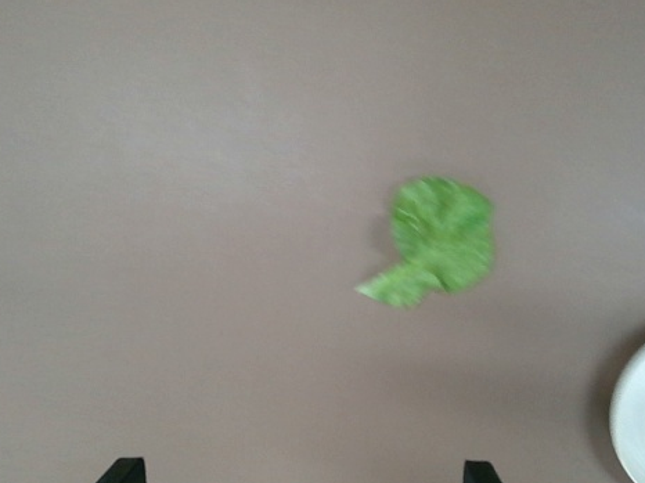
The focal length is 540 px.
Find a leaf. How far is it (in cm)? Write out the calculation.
Pixel: (442, 234)
Edges: (412, 306), (463, 185)
Apparent span = √((463 - 412)² + (306 - 185)²) = 131 px
Physical span ≈ 14.4 cm
Depth = focal length · physical span / apparent span = 540 · 14.4 / 131 = 59.4 cm
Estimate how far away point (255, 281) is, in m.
0.62
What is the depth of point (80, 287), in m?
0.64
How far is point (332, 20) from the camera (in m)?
0.57
